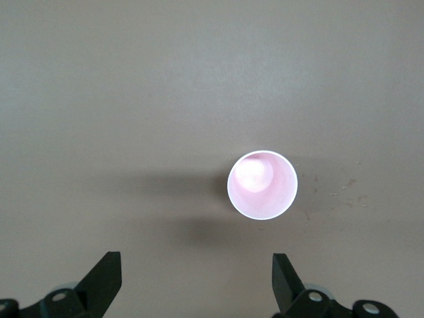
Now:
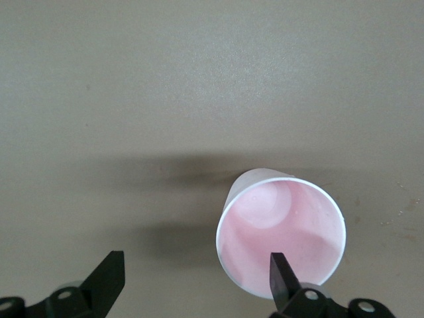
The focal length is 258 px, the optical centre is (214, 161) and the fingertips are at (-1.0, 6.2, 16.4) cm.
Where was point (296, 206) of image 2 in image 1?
[275, 177]
